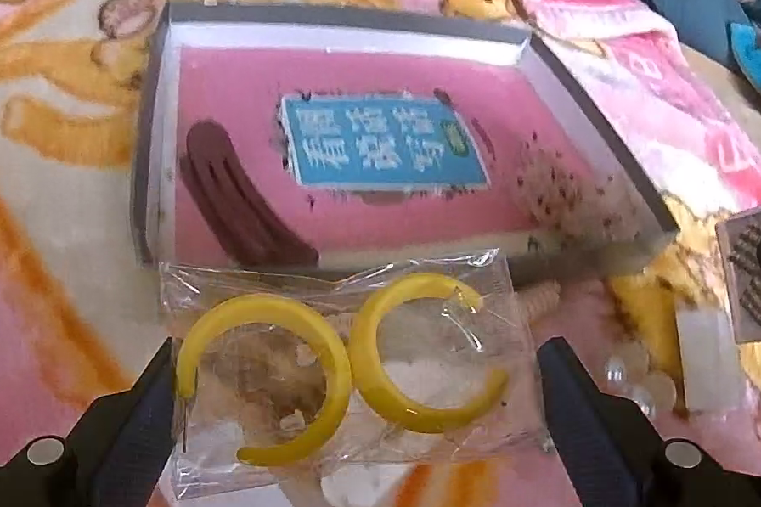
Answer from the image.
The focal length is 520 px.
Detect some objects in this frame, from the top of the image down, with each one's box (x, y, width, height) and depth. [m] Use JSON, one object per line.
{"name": "pink box", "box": [132, 2, 545, 280], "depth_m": 0.263}
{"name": "white card", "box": [676, 307, 71, 106], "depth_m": 0.240}
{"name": "clear plastic ball", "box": [604, 341, 47, 50], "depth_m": 0.231}
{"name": "clear plastic ball", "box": [639, 371, 39, 43], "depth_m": 0.214}

